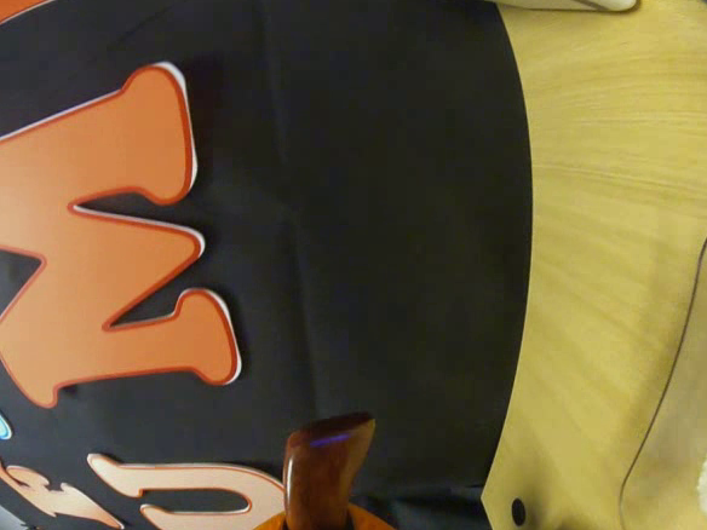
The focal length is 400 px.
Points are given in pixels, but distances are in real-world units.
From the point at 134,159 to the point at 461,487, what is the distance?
2.444 feet

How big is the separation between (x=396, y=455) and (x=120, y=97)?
61.9 cm

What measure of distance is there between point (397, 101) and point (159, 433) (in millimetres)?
538

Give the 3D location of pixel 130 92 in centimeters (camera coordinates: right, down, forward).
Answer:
(-20.4, -20.5, 30.2)

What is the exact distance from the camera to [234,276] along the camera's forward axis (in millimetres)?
384

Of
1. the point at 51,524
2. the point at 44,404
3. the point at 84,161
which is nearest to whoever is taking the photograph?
the point at 84,161

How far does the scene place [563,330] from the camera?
42.8 centimetres

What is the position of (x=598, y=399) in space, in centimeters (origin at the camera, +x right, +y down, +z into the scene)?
(28.3, 15.3, 35.4)

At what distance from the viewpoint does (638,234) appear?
0.29 metres

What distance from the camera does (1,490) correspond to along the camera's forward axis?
0.45m

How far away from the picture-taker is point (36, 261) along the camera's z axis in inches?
12.77

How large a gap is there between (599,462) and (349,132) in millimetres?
492

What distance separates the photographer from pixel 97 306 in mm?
353

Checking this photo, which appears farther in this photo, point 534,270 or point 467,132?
point 534,270

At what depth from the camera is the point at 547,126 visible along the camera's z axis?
39.1 cm

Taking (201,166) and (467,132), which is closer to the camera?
(201,166)

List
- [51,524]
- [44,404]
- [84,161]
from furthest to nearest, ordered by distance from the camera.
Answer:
[51,524] > [44,404] > [84,161]

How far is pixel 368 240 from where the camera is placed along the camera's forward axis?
41.1cm

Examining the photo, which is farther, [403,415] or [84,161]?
[403,415]

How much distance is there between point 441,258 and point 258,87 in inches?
11.13

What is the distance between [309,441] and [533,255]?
1.527ft

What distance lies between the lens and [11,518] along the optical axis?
50.7cm

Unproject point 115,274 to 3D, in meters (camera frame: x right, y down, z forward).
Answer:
(-0.242, 0.000, 0.349)
